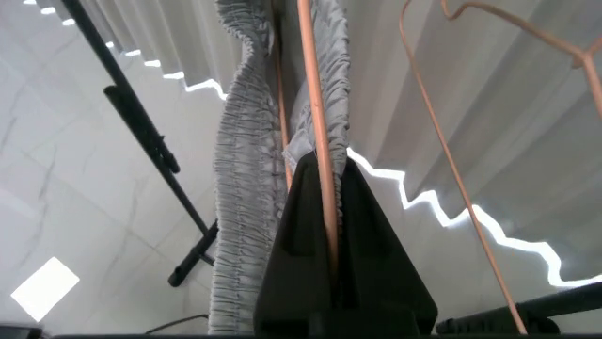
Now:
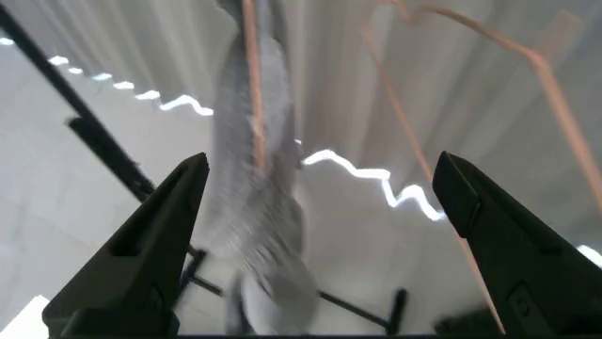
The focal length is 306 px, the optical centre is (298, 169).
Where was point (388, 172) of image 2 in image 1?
[404, 174]
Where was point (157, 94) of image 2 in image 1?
[182, 75]
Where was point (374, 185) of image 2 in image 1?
[391, 186]
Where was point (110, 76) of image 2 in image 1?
[139, 54]
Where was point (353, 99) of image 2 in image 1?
[378, 96]
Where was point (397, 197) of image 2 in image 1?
[411, 199]
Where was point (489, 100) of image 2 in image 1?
[518, 109]
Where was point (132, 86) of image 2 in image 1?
[158, 64]
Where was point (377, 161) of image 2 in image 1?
[396, 163]
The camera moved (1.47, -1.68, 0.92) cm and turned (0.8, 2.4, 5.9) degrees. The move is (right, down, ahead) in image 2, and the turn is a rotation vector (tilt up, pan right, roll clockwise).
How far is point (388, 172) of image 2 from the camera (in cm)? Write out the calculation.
Same point in image 1: (404, 174)
Lens distortion: small
With the camera's turn undone = (404, 174) rotated by (-0.8, -2.4, -5.9) degrees = (390, 168)
Parallax in y = 168 − 172 = -4 px, too small to triangulate
Depth ≈ 125.2 cm
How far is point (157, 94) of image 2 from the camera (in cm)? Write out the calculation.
Same point in image 1: (182, 75)
Lens distortion: small
With the camera's turn undone = (182, 75) rotated by (-0.8, -2.4, -5.9) degrees = (159, 91)
Parallax in y = 91 − 94 = -3 px, too small to triangulate
Depth ≈ 154.3 cm
